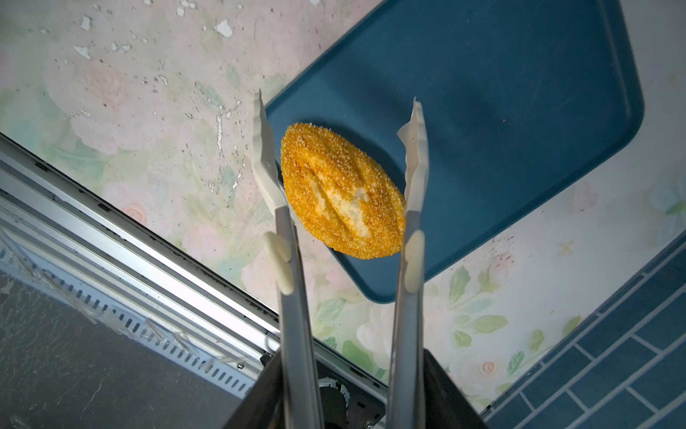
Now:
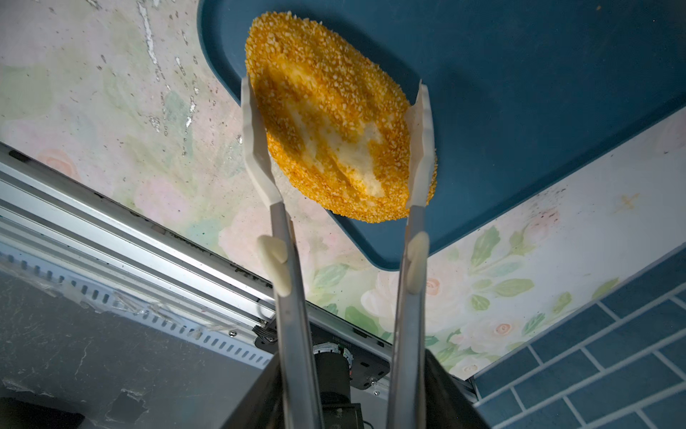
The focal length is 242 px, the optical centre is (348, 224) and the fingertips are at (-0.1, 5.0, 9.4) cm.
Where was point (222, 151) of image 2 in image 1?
[255, 205]
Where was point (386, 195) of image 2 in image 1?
[372, 236]
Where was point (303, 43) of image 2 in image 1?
[319, 141]
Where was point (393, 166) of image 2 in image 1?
[376, 216]
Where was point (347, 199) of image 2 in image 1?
[344, 238]
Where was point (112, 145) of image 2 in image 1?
[177, 200]
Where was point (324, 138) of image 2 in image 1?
[330, 197]
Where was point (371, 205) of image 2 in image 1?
[362, 244]
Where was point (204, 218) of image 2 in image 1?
[233, 256]
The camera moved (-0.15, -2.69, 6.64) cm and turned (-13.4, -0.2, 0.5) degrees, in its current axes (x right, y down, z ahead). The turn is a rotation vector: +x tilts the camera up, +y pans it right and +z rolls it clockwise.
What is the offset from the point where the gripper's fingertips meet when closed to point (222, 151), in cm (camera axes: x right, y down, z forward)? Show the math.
In image 1: (255, 205)
Lens distortion: small
With the camera's turn undone = (255, 205) rotated by (13.4, 0.2, -0.5) degrees = (251, 147)
Parallax in x = 251 - 222 = 29 px
Pixels from centre = 251 - 348 = -97 px
Depth = (focal length * move right - pixels from centre * move ahead) / parallax = (242 * (-0.15) - (-97) * 6.64) / 29 = (-36.3 - (-644.08)) / 29 = 607.78 / 29 = 21.0 cm
Right of the camera ~ -11.0 cm
Down from the camera ~ -5.9 cm
Offset = (right, down, depth) - fingertips = (-11.0, -5.9, 21.0) - (-0.1, 5.0, 9.4) = (-10.9, -10.9, 11.6) cm
Would the fingertips close on that exact spot? no
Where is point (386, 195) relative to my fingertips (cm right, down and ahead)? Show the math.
In image 1: (372, 236)
Lens distortion: small, but non-square pixels can throw off triangulation
Estimated depth ~ 17.7 cm
Right of the camera = (x - centre x) * depth / focal length = (386 - 348) * 17.7 / 242 = 2.8 cm
Down from the camera = (y - centre y) * depth / focal length = (195 - 224) * 17.7 / 242 = -2.1 cm
Offset = (right, down, depth) - fingertips = (2.8, -2.1, 17.7) - (-0.1, 5.0, 9.4) = (2.9, -7.1, 8.3) cm
Would the fingertips close on that exact spot? no
